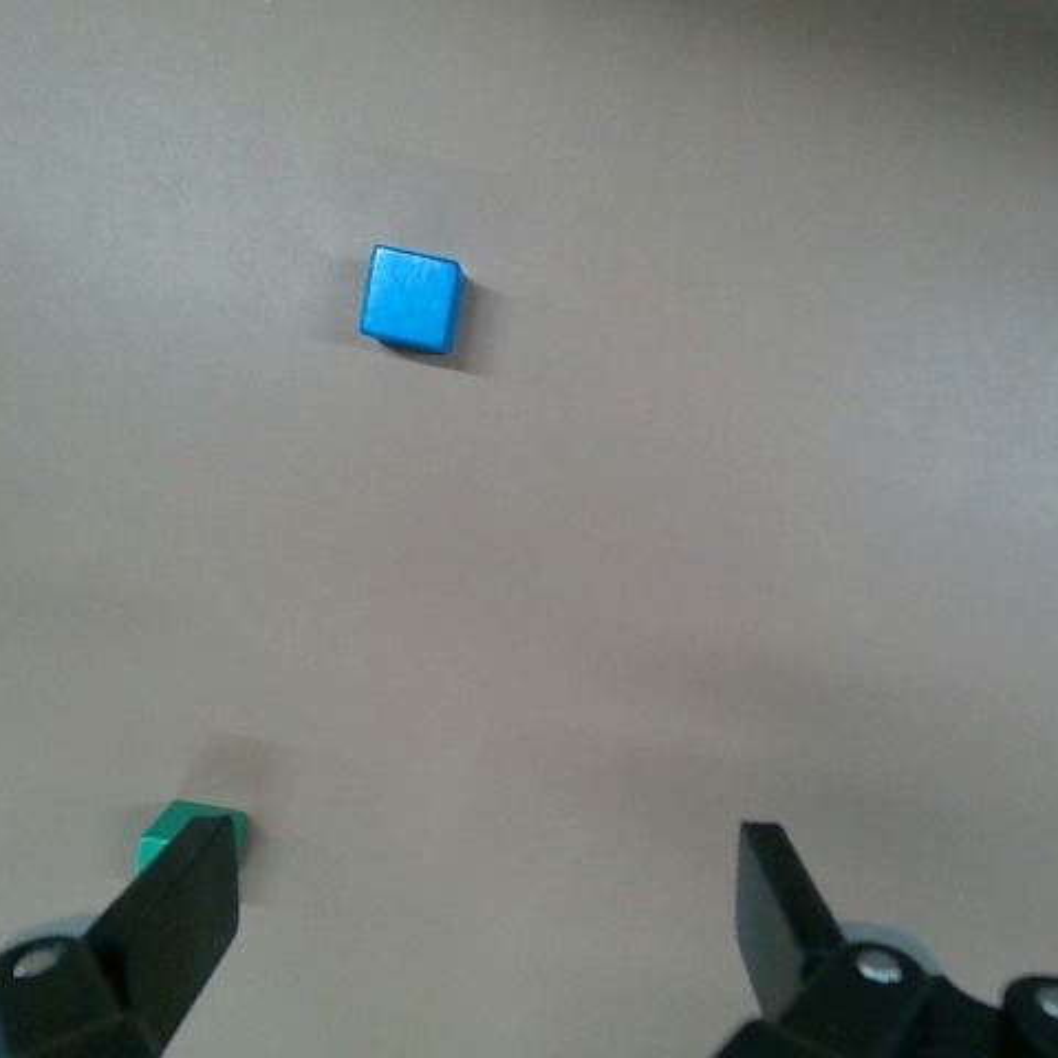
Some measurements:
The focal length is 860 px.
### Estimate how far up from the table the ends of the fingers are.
Around 39.1 cm

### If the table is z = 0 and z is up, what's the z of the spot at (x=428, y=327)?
Around 4.0 cm

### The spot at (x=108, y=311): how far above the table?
Around 0.0 cm

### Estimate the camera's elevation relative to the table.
Around 54.4 cm

